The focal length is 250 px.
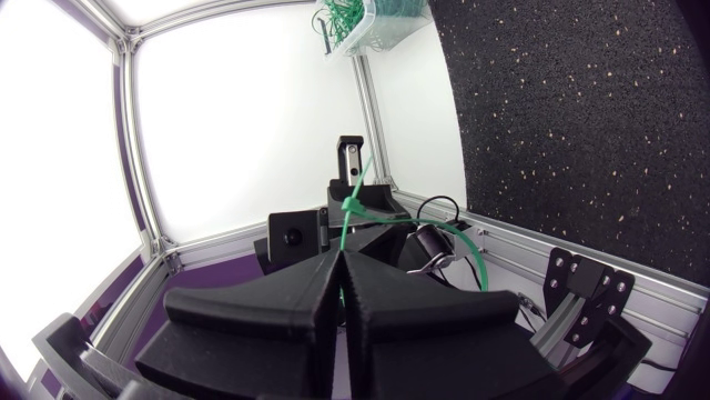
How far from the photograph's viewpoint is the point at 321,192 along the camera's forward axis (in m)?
0.787

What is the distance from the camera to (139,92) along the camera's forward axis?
547 millimetres

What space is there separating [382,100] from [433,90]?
24.4cm

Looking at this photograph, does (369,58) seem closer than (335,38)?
No

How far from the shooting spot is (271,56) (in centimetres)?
67.4

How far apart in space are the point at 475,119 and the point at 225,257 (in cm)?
73.4

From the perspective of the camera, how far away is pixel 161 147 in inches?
23.77

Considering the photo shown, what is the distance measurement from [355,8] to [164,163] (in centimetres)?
67.4

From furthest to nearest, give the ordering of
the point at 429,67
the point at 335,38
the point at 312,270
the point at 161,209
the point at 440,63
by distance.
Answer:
the point at 161,209, the point at 335,38, the point at 429,67, the point at 440,63, the point at 312,270

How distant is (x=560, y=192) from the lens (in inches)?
10.61

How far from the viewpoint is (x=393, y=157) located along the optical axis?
2.488ft

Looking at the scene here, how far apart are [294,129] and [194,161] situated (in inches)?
12.54

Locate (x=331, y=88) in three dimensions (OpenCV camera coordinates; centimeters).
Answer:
(-4.2, -31.1, 74.9)

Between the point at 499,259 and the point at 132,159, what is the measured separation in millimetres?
951

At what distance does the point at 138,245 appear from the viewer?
52.1 centimetres

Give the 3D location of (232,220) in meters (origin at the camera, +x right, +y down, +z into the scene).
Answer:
(-0.340, 0.100, 0.708)

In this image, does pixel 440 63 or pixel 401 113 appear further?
pixel 401 113

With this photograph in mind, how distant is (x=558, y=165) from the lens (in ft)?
0.870

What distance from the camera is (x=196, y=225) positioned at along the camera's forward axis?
0.672 meters

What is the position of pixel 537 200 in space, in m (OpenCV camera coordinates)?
(0.306, 0.021, 0.315)

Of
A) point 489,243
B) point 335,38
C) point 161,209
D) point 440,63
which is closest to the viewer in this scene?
point 489,243

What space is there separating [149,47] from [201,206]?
56.0 centimetres
